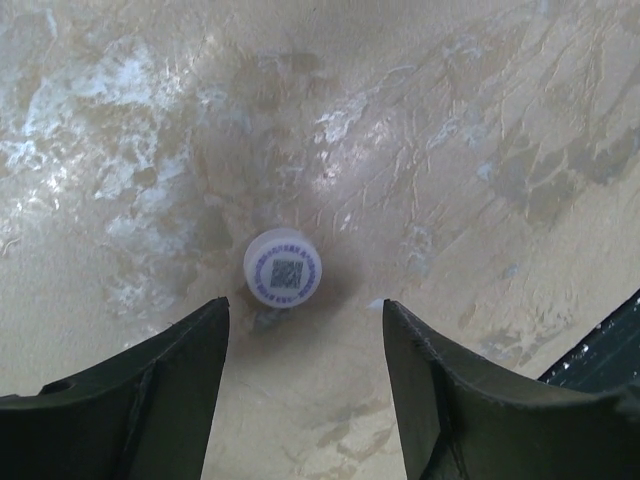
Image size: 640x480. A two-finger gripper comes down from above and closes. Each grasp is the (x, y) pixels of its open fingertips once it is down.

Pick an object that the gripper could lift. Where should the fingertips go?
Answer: [[222, 289], [340, 243]]

